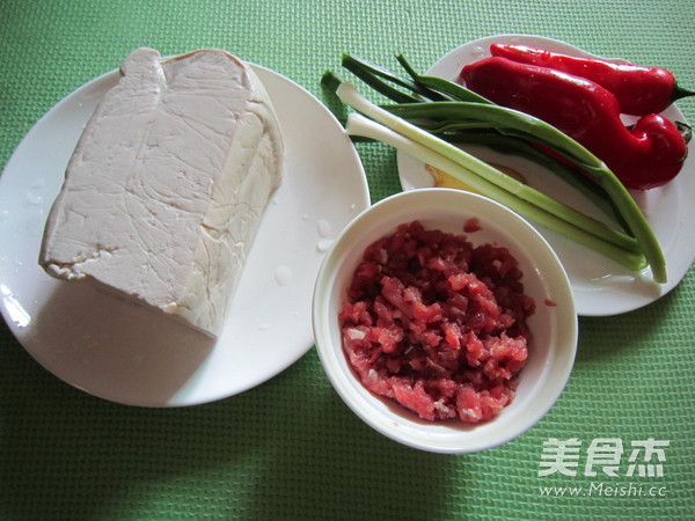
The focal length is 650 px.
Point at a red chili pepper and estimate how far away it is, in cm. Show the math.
Pixel: (584, 117)
Edges: (473, 64), (681, 166)
Size in pixels = √((681 - 473)² + (166 - 64)²) = 232 px
True size ≈ 13.3 cm
Distance from the camera = focal length × true size / size in pixels = 650 × 13.3 / 232 = 37.3 cm
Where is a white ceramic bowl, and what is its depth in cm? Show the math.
Pixel: (535, 284)
Edges: (348, 226), (551, 404)
Size in pixels = √((551 - 348)² + (404 - 226)²) = 270 px
True size ≈ 11.9 cm
Distance from the camera = focal length × true size / size in pixels = 650 × 11.9 / 270 = 28.6 cm
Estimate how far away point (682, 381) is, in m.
0.36
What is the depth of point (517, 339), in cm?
28.9
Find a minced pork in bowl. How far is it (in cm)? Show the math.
Pixel: (445, 321)
Edges: (348, 226), (540, 418)
Size in pixels = √((540 - 348)² + (418 - 226)²) = 272 px
True size ≈ 12.0 cm
Distance from the camera = focal length × true size / size in pixels = 650 × 12.0 / 272 = 28.7 cm
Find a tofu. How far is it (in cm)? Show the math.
Pixel: (168, 184)
Edges: (124, 295), (221, 52)
Size in pixels = √((221 - 124)² + (295 - 52)²) = 262 px
True size ≈ 12.6 cm
Distance from the camera = focal length × true size / size in pixels = 650 × 12.6 / 262 = 31.3 cm
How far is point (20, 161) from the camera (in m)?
0.35
